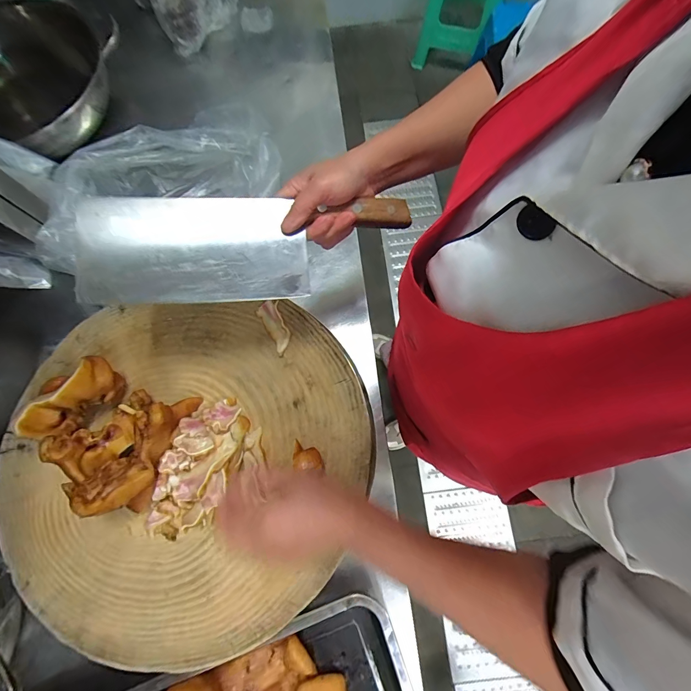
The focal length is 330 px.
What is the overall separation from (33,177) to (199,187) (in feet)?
0.856

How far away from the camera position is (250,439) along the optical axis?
1.368 feet

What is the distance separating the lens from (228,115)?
1.799 feet

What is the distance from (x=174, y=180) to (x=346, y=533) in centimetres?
63.7

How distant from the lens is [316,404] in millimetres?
430

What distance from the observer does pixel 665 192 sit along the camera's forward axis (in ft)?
0.372

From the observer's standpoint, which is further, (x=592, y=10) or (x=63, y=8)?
(x=63, y=8)

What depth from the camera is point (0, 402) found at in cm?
55.5

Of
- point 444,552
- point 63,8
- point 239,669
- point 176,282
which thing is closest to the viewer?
point 444,552

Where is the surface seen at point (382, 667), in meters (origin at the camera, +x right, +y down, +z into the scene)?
(0.047, 0.411, 0.421)

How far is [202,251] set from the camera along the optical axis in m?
0.348

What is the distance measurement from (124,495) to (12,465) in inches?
7.79

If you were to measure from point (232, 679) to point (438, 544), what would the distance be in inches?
13.40

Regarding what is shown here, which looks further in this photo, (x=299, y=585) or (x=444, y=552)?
(x=299, y=585)

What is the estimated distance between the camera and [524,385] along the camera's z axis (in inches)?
6.72

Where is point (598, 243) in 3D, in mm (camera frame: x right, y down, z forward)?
(100, -40, 131)

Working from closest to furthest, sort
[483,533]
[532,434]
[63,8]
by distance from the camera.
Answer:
[532,434]
[63,8]
[483,533]

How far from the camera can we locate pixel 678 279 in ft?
0.371

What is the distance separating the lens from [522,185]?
192 millimetres

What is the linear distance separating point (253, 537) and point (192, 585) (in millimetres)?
172

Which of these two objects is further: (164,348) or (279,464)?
(164,348)

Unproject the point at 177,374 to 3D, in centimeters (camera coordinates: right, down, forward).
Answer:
(-22.9, 4.0, 45.1)

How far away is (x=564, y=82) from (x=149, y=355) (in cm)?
50.5
